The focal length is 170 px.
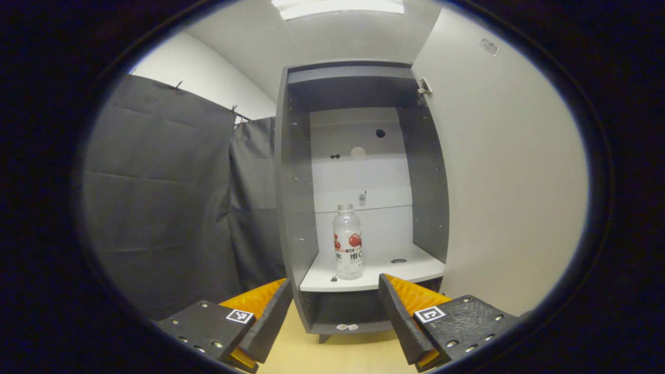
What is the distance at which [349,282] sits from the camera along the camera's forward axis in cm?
34.6

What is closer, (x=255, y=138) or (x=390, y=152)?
(x=390, y=152)

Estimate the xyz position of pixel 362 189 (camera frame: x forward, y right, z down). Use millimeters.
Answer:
(607, 107, 12)

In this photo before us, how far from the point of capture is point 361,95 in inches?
19.78

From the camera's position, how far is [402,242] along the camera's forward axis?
59.0cm

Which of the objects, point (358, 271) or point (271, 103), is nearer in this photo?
point (358, 271)

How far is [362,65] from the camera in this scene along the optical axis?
37.2 centimetres

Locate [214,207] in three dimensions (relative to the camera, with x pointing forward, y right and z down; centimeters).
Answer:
(85.2, -71.7, 13.7)

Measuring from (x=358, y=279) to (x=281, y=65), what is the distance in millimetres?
2383

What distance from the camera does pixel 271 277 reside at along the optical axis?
35.59 inches

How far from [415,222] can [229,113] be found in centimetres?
146.9

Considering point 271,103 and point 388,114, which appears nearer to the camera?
point 388,114

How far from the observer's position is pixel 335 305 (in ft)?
1.536

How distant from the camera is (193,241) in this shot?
65.8 cm

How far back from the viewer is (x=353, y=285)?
32.8 centimetres

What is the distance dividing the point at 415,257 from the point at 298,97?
681 millimetres

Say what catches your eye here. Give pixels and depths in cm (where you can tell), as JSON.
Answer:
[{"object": "cabinet", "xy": [296, 209], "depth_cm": 40.3}, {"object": "pale grey door", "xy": [501, 182]}, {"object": "white shelf", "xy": [373, 270], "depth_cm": 40.2}, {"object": "bottle", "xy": [348, 242], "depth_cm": 35.8}]

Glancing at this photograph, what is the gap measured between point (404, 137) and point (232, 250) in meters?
1.174
